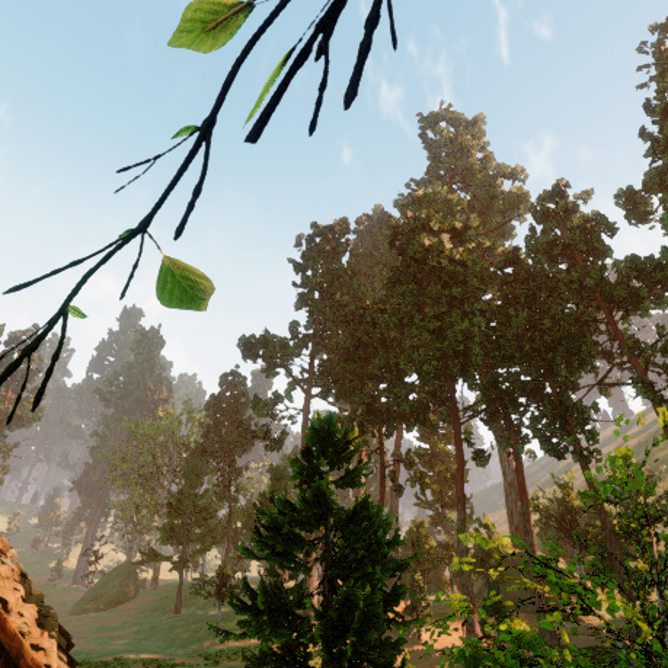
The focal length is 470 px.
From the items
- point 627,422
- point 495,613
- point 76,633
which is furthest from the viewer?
point 76,633

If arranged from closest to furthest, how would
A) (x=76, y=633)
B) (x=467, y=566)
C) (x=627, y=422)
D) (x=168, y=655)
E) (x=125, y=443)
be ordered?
(x=467, y=566)
(x=627, y=422)
(x=168, y=655)
(x=76, y=633)
(x=125, y=443)

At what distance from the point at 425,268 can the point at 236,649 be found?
29.0 metres

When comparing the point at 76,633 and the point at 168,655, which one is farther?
the point at 76,633

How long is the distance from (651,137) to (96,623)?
62.3 meters

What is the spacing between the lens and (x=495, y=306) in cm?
3326

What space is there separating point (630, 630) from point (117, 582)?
53.2 m

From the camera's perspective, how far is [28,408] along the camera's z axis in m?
75.9

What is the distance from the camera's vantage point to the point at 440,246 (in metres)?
35.8

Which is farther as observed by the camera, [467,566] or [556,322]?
[556,322]

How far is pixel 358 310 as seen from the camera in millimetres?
40935

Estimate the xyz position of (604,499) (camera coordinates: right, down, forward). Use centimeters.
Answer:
(487, 292, 857)

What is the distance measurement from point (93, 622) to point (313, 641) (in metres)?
49.3

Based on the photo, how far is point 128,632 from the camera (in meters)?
42.7

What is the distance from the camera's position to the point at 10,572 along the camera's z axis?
1573 centimetres

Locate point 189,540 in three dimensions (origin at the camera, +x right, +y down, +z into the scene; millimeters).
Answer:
(-14901, 21181, 50869)

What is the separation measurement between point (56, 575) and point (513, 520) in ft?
218

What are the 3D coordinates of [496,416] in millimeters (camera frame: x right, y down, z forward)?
(10957, 5377, 31588)

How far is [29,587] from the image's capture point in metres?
18.7

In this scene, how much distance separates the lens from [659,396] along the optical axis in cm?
2639

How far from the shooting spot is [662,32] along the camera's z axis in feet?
127

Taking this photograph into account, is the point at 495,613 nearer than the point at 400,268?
Yes

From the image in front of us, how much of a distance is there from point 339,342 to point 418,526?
18162 mm
